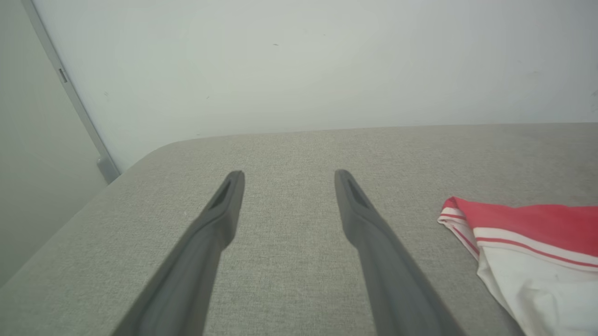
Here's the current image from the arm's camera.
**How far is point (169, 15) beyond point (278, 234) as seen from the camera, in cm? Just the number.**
29.2

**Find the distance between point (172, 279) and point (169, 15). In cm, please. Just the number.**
67.1

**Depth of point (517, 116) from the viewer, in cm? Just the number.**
61.2

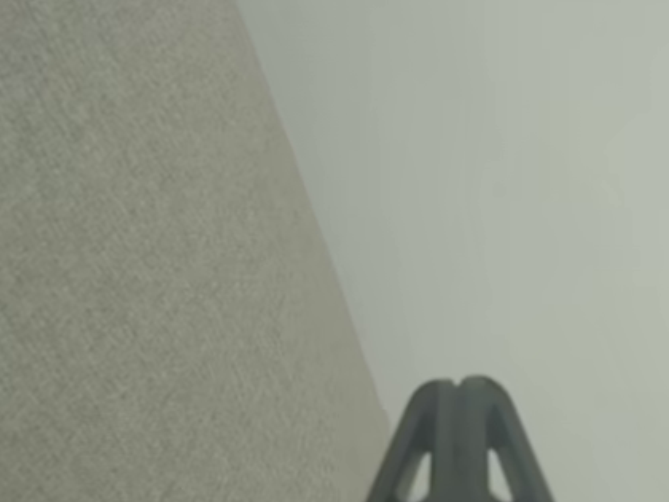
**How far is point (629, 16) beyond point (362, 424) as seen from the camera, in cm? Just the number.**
13.0

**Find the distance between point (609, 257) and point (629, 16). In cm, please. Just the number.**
18.3

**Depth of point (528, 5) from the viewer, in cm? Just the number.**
55.3

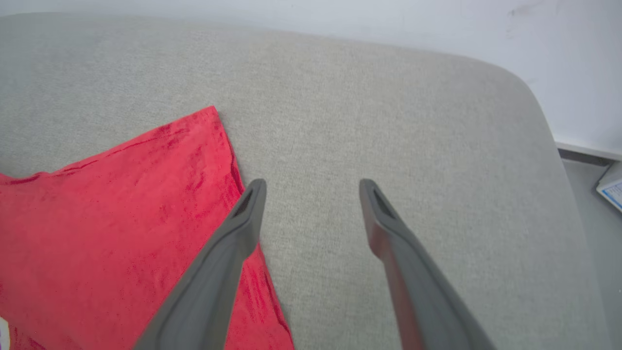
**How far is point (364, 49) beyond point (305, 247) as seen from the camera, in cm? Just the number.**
15.0

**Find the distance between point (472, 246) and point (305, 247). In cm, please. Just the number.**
15.5

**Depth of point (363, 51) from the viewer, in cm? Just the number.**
35.8

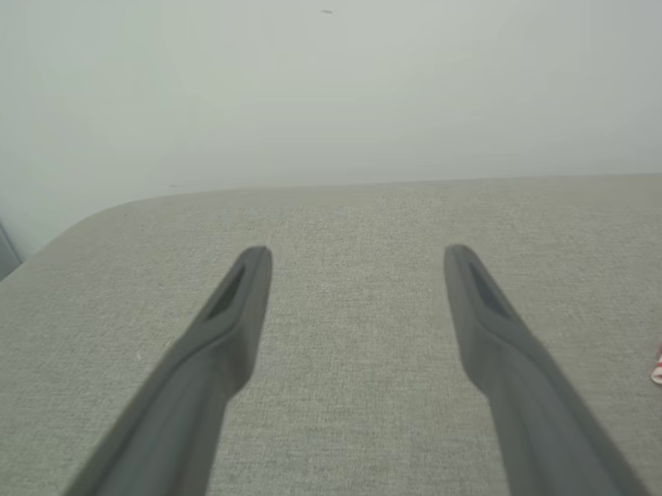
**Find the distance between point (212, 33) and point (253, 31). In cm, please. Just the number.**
5.3

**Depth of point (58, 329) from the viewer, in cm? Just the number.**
32.5

